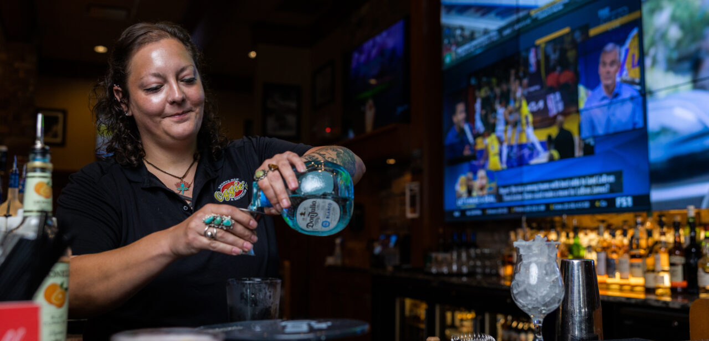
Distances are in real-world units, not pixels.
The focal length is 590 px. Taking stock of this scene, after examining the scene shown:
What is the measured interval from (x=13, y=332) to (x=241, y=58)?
308 inches

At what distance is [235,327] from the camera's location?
0.75m

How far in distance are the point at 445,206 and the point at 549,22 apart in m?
1.52

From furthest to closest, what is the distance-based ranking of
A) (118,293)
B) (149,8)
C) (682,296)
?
(149,8), (682,296), (118,293)

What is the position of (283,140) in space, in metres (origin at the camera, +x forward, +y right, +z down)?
(1.56, -0.19, -0.08)

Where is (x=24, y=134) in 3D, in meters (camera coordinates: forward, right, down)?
(6.77, -3.76, -0.41)

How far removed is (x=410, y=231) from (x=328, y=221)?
4.08 meters

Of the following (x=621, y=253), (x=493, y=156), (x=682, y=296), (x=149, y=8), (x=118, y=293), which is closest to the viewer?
(x=118, y=293)

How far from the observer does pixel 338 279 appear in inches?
209

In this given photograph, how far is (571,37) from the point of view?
3.10 m

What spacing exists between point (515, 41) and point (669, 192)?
1400 millimetres

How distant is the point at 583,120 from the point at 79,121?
750 centimetres

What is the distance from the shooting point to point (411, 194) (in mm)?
4543

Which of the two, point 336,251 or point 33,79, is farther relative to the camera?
point 33,79

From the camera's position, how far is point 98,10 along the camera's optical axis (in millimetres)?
6277

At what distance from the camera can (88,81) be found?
8516 millimetres

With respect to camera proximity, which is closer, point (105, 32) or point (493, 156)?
point (493, 156)

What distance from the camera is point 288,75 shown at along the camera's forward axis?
6.87m

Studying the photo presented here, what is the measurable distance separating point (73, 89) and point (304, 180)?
8.58 m

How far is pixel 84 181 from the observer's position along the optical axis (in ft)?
4.16

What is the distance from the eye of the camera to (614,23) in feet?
9.34

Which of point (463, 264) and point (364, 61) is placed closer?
point (463, 264)

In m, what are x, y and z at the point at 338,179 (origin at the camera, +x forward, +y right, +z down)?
(0.91, -0.03, 0.01)
